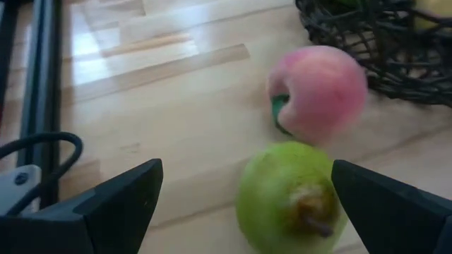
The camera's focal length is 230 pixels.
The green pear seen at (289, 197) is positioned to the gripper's right.
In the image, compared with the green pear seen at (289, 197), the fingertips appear higher.
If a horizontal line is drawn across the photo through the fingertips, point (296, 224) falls below it.
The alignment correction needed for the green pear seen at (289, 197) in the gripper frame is 2.3 centimetres to the right and 2.0 centimetres down.
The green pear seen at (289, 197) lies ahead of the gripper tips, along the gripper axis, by 0.5 centimetres.
